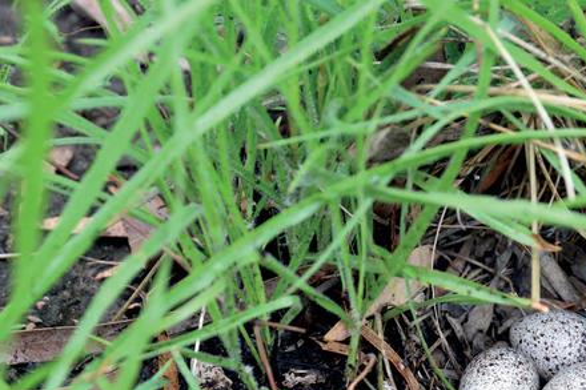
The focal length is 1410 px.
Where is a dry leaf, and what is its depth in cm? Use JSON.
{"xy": [84, 222], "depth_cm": 42.1}
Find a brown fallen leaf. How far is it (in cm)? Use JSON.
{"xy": [390, 293], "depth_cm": 36.0}
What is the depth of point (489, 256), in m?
0.40
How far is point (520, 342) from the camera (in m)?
0.39
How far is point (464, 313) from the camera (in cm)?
39.8
